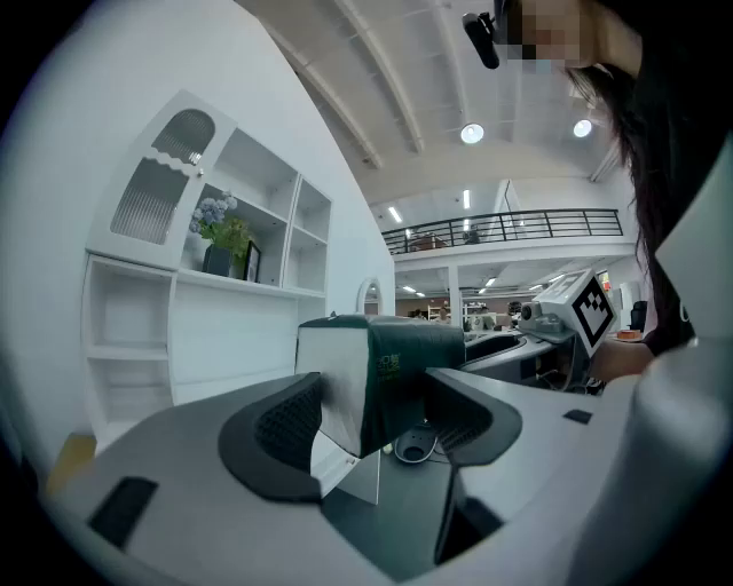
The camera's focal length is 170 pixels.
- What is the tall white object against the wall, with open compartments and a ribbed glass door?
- A shelving cabinet
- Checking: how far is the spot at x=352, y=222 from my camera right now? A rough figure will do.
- 1.8 m
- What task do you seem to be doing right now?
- Gripping and moving a pack
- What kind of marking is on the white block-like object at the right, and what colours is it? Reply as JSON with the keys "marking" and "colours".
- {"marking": "square fiducial-style marker", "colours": ["black", "white"]}
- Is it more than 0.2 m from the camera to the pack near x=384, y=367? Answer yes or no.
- no
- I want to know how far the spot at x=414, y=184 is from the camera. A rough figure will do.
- 4.8 m
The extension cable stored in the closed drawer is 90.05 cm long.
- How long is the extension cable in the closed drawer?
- 90.05 cm
